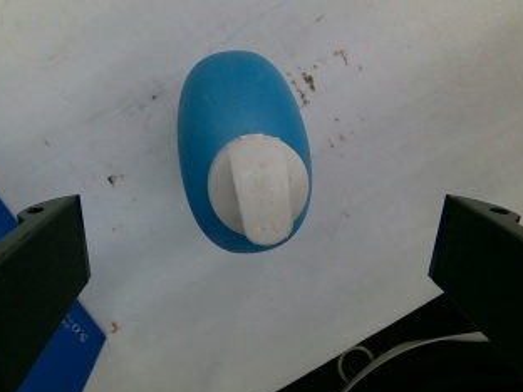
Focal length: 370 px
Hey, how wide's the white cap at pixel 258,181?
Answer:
0.033 m
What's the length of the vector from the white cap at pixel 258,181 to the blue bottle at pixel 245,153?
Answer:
0.012 m
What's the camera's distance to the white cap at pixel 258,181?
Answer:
0.108 m
